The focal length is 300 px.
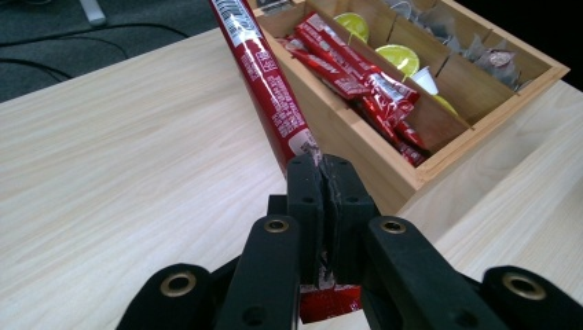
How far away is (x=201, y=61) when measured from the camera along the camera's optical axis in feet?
1.173

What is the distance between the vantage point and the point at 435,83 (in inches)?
12.26

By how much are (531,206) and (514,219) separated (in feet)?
0.086

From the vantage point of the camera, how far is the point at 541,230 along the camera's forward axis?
0.889 ft

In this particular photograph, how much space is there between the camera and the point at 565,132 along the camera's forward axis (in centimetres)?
34.1

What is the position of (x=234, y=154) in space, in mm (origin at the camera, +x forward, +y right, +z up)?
(289, -55, 10)

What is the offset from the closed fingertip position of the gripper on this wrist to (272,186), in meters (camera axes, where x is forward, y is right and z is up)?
(0.159, -0.027, -0.012)

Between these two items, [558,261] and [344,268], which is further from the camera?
[558,261]

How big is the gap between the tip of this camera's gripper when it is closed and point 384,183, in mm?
123

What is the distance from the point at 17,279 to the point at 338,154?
0.259 metres

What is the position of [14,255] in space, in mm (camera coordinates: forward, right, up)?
(224, -210, -68)

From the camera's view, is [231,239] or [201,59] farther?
[201,59]

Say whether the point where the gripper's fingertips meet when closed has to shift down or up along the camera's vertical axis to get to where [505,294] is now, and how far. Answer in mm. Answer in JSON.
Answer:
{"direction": "down", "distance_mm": 17}

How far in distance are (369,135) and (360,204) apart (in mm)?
147

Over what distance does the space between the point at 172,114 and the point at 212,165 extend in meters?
0.078

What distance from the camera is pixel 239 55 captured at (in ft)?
0.458

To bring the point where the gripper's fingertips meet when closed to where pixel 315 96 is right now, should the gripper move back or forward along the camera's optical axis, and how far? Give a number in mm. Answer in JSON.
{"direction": "forward", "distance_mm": 126}

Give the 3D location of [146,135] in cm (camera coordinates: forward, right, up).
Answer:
(29.3, -14.3, 2.9)

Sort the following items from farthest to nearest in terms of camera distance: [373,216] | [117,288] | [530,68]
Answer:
[530,68], [117,288], [373,216]

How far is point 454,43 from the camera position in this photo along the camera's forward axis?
0.308 meters

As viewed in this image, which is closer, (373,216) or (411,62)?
(373,216)

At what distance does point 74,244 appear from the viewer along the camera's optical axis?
0.232 m

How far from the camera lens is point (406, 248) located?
65 mm

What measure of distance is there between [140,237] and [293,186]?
201 millimetres

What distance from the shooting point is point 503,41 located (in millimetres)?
300

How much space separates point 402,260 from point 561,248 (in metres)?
0.301

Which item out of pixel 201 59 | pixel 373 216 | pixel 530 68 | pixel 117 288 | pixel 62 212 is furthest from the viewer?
pixel 201 59
